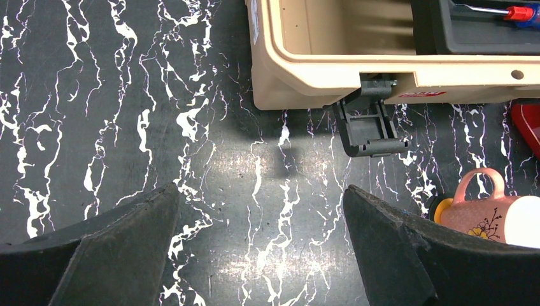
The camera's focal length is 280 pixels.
The gripper's remaining advance to be level with the flowered pink cup is 6.0 cm.
Measured along the approach axis, the fingertips are short of the handle at column 497, row 194 by 9.1 cm.
Lining my fingers up with the handle at column 497, row 194 takes a sideways move of 28.0 cm right.
The left/right gap between the gripper fingers and the flowered pink cup measures 26.5 cm right.
